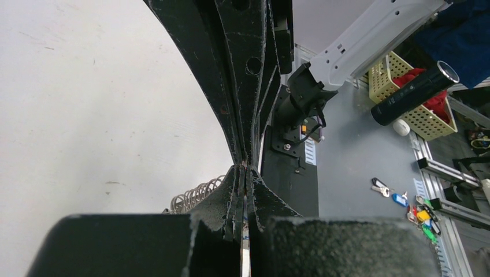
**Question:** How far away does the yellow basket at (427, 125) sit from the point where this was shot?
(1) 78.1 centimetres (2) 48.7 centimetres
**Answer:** 1

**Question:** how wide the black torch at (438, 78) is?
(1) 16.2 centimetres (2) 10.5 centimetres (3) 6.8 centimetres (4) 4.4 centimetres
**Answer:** 3

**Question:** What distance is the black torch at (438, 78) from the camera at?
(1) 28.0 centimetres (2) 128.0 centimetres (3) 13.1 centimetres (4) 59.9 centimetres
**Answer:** 4

